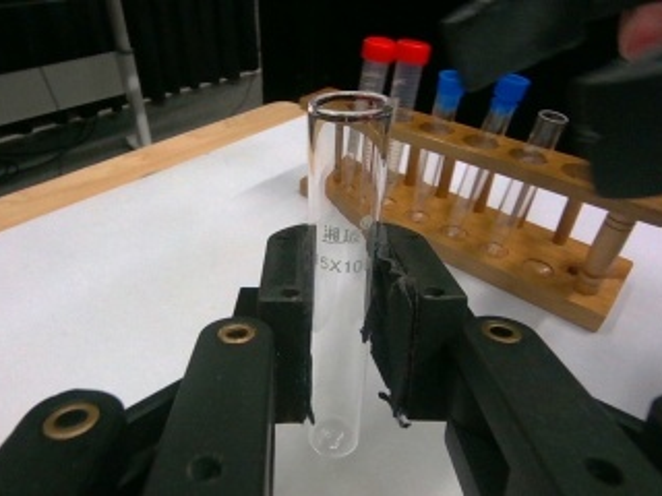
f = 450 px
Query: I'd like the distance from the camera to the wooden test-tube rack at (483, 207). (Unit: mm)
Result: I'd say 350 mm.
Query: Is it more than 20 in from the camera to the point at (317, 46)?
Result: yes
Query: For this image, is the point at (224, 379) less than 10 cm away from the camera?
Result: yes
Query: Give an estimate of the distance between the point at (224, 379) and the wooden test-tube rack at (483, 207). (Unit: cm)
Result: Roughly 32.1 cm.
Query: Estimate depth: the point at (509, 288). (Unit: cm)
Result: Somewhere near 30.1 cm.
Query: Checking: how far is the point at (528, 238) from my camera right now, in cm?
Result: Looks like 32.8 cm.
